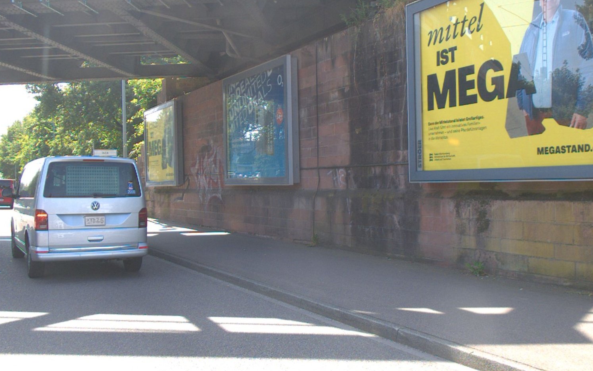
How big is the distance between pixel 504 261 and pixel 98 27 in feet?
39.4

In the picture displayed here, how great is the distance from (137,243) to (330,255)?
3766 mm

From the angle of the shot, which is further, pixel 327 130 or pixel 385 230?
pixel 327 130

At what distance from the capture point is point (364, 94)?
12.1 metres

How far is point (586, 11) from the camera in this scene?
7.63m

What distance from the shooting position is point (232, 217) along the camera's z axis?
57.4 ft

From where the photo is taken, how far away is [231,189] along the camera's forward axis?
17.8 m

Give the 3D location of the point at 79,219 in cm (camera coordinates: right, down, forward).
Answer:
(-327, 49, 968)

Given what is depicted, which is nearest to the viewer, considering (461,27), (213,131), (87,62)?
(461,27)

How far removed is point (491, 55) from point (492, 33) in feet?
0.93

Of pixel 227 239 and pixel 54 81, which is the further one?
pixel 54 81

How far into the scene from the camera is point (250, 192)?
16679mm

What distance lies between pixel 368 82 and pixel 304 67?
2.54 meters

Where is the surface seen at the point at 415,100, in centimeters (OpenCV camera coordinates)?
(196, -133, 1049)

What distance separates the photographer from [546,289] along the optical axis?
26.6 feet

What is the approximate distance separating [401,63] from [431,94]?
0.85m

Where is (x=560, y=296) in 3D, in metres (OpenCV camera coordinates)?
(3.17, 1.27, 7.63)

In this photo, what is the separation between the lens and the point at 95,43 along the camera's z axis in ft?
60.3

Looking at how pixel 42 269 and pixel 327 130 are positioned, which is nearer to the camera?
pixel 42 269

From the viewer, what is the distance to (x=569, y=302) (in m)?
7.28

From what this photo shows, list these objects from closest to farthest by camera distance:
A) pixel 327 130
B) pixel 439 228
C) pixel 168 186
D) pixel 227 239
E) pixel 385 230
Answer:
pixel 439 228, pixel 385 230, pixel 327 130, pixel 227 239, pixel 168 186

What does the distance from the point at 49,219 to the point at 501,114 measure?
676cm

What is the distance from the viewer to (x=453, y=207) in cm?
1000
